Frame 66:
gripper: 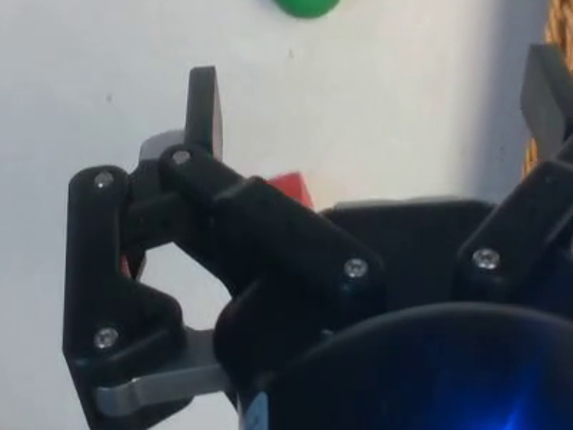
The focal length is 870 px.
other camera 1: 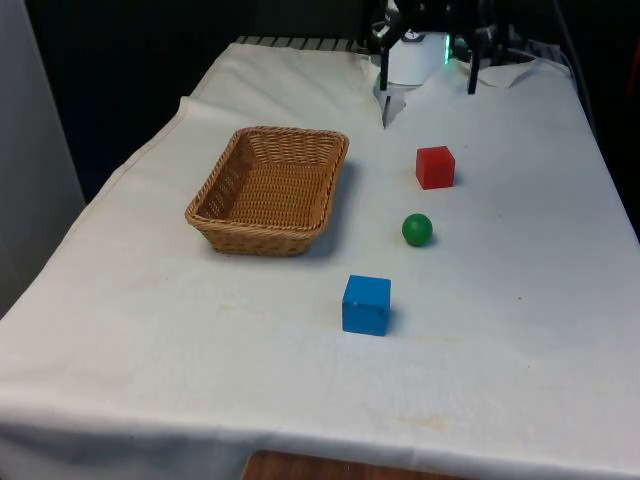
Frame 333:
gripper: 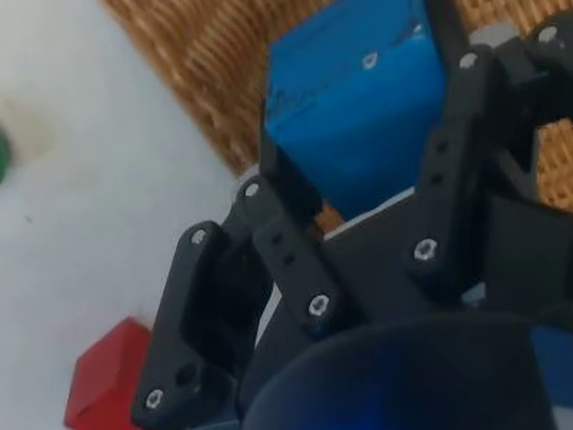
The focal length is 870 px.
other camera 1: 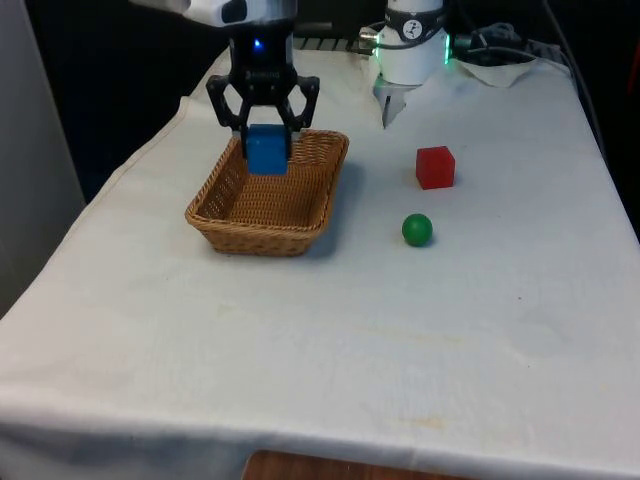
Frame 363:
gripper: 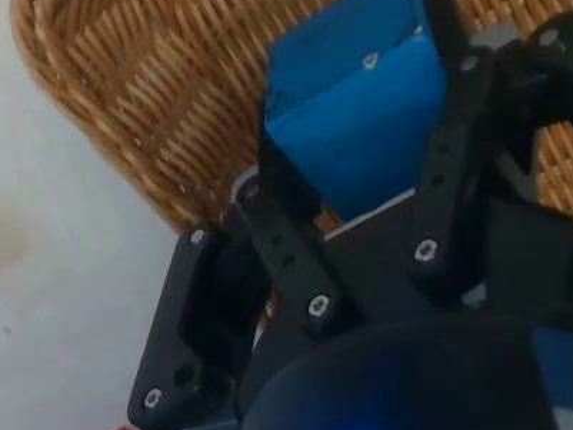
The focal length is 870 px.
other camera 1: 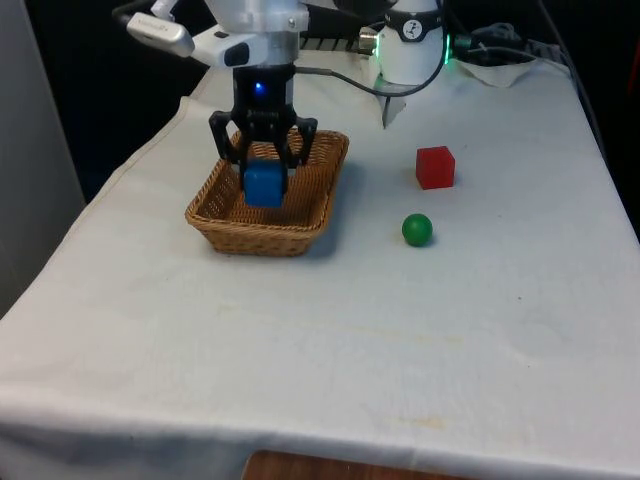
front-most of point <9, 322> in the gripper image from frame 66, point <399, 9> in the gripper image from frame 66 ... point <399, 9> in the gripper image from frame 66
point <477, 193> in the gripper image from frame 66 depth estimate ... 59.0 cm
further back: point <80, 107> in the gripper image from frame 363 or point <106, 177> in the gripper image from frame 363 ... point <106, 177> in the gripper image from frame 363
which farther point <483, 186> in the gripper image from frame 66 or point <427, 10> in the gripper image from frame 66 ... point <483, 186> in the gripper image from frame 66
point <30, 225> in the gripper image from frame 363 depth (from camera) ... 37.9 cm
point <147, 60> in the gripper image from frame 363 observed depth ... 30.5 cm
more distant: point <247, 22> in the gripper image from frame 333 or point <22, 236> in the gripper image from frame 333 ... point <22, 236> in the gripper image from frame 333
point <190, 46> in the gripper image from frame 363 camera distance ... 31.7 cm
